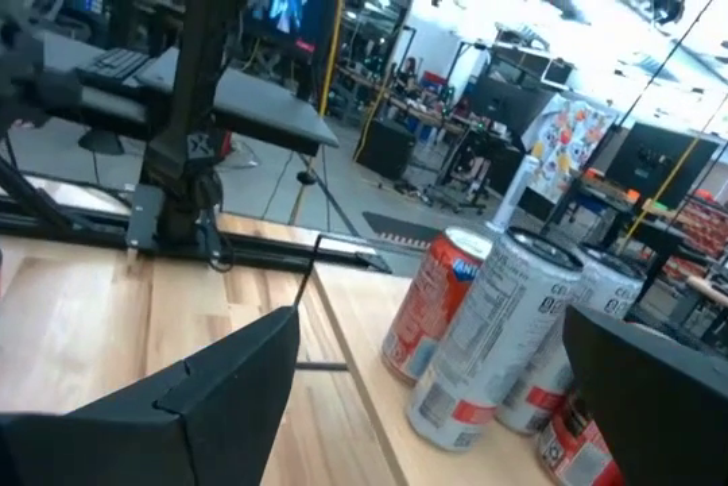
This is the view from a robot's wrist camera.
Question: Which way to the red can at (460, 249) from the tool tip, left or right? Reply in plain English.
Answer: right

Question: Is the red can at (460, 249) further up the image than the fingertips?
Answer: Yes.

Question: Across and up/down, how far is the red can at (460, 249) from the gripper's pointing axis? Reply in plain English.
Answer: The in-plane displacement from the gripper axis to the red can at (460, 249) amounts to 3.7 centimetres to the right and 5.9 centimetres down.

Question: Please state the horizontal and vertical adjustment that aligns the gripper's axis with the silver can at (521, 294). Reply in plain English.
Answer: Move 6.4 centimetres to the right and 6.3 centimetres down.

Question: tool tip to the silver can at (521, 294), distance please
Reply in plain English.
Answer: 16.3 centimetres, roughly.

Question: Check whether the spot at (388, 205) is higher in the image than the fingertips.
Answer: Yes.

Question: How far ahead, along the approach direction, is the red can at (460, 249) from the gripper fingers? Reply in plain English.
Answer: About 20.3 centimetres along the axis.

